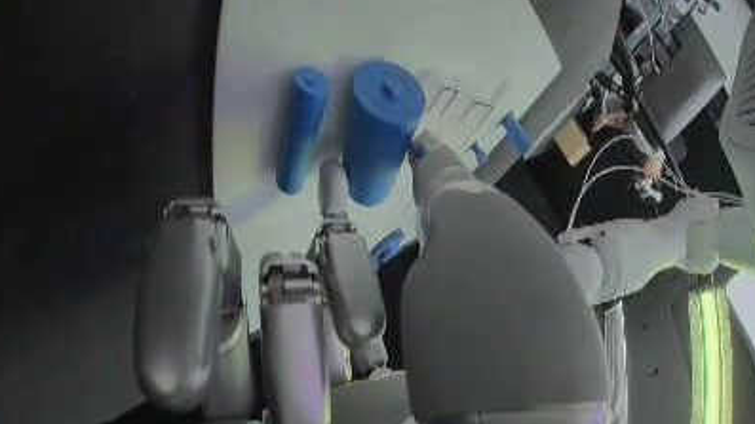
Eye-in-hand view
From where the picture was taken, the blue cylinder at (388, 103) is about 0.100 m away.
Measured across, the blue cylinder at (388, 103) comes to 0.028 m.
